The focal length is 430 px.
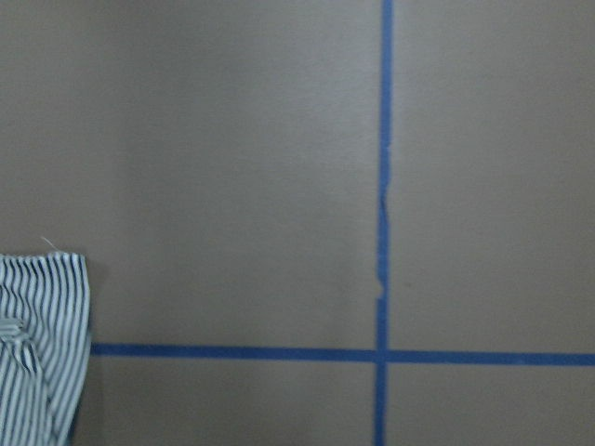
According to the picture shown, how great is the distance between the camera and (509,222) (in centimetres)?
35.0

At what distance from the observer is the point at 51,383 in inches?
12.36

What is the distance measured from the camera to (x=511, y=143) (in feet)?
1.190

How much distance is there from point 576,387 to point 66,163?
1.448 feet

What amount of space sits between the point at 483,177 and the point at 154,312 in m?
0.287

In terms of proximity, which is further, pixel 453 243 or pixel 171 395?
pixel 453 243

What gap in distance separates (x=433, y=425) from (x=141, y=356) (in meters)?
0.225

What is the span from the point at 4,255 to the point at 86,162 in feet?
0.319

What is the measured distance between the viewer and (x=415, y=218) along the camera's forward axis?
1.147 feet

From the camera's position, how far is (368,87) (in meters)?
0.372

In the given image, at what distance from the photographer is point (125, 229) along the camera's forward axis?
0.346 meters

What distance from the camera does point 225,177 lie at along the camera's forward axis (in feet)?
1.167

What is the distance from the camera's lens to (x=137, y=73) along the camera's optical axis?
14.69 inches

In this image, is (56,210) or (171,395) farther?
(56,210)

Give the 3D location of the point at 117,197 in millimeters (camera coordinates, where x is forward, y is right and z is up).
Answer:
(351, -148, 20)

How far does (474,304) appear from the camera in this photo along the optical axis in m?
0.337

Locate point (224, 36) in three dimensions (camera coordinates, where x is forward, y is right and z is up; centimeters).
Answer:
(38.1, -6.6, 16.4)

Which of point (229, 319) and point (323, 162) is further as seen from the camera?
point (323, 162)

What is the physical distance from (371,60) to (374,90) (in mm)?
28

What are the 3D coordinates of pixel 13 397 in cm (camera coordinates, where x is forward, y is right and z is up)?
(31.0, -20.7, -12.8)

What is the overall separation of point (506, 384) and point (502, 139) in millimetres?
197
